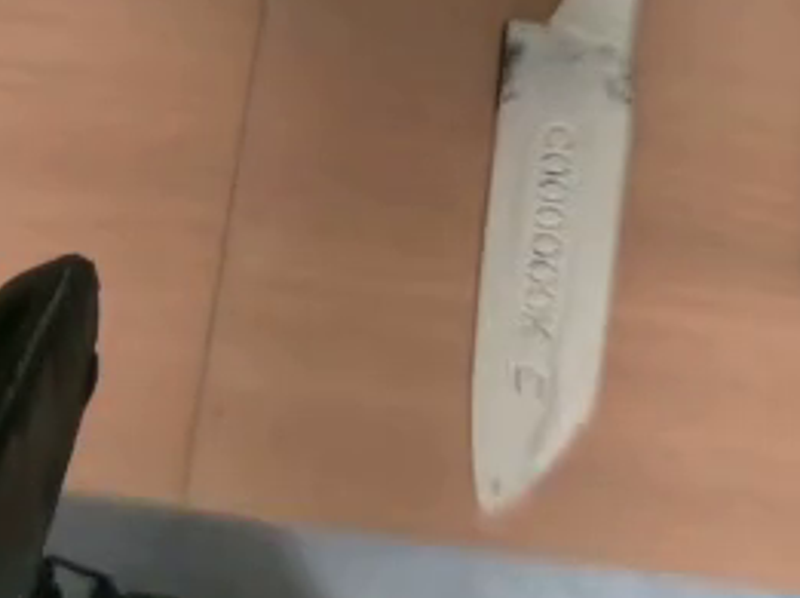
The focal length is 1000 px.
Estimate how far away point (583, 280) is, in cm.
33.0
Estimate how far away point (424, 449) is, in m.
0.333
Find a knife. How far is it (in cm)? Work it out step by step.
Position in the image: (565, 69)
Endpoints: (497, 127), (631, 143)
Span in the image = sqrt((631 - 497)^2 + (143 - 127)^2) = 135 px
Actual span: about 4.5 cm
Depth = focal length * actual span / span in the image = 1000 * 4.5 / 135 = 33.3 cm
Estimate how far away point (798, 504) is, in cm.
32.8
